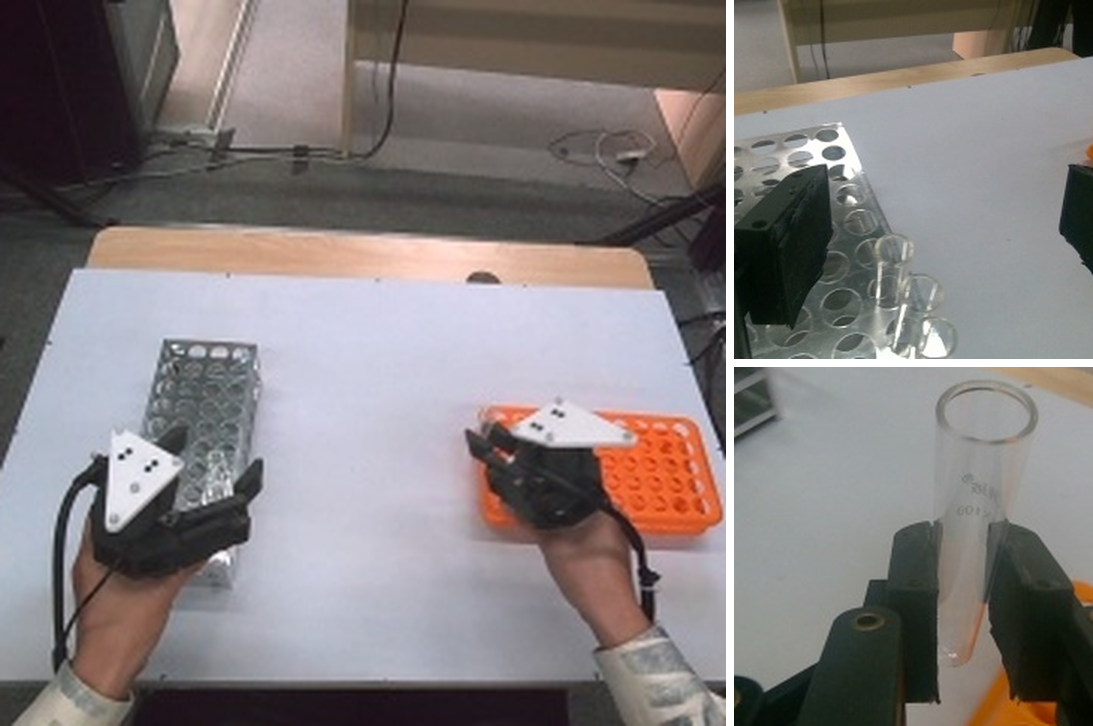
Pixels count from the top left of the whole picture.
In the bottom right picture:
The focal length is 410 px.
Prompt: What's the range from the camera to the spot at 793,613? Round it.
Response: 9 inches.

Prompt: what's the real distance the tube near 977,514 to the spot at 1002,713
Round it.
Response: Roughly 4 inches in a straight line.

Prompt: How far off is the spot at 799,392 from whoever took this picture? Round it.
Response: It's 14 inches away.

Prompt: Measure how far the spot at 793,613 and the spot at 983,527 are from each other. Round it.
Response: Roughly 7 inches in a straight line.

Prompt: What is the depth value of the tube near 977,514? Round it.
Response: Roughly 3 inches.

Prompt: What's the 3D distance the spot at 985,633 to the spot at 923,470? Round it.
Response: roughly 5 inches

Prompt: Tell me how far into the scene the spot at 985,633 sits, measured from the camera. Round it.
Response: Approximately 9 inches.

